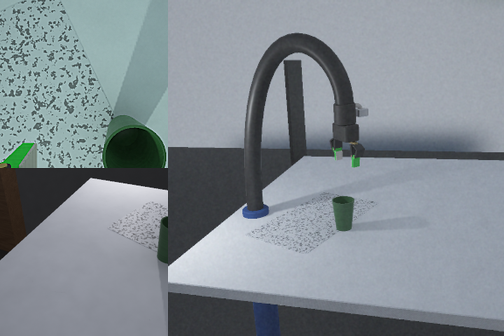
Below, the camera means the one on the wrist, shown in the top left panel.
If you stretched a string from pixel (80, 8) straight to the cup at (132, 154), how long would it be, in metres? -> About 0.220 metres
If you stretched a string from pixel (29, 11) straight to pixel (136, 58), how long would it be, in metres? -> About 0.176 metres
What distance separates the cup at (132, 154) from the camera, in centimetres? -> About 30.6 centimetres
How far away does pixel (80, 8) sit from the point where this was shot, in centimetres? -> About 32.2 centimetres
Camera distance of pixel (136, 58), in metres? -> About 0.324 metres
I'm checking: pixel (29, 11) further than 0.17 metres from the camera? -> Yep
